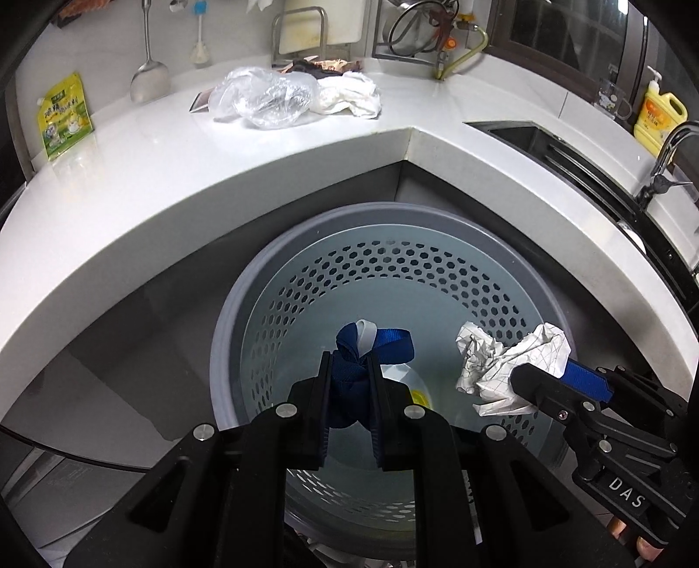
Locate a white cloth with one point. If something is missing from the image, reply "NOT_FOUND".
(350, 96)

distance the surface at (196, 125) and the counter @ (175, 175)
Roughly is fine. Write numbers in words. If something is missing from the image, reply "NOT_FOUND".
one hundred sixteen millimetres

What distance separates the surface at (235, 154) from the camera? Roughly is fine. Write numbers in words.
one hundred forty-five millimetres

From the camera, how far is the grey perforated trash bin @ (441, 236)? Roughly is fine. Write numbers in words. If something is missing from the image, reply "NOT_FOUND".
two hundred thirty-nine millimetres

